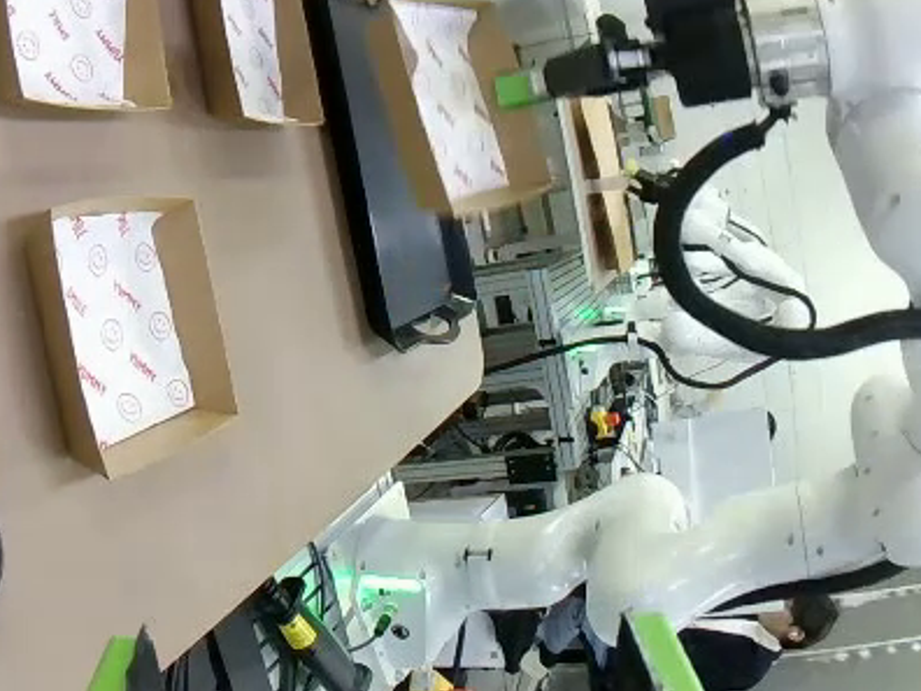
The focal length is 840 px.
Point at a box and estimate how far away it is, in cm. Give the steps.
Pixel: (175, 233)
Edge pixels: (104, 199), (157, 459)
Apparent span = sqrt((157 - 104)^2 + (459 - 199)^2) = 265 px
Physical span ≈ 15.6 cm
Depth = focal length * physical span / apparent span = 840 * 15.6 / 265 = 49.4 cm
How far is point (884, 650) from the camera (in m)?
3.74
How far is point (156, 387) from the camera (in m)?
0.50
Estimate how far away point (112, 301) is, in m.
0.47
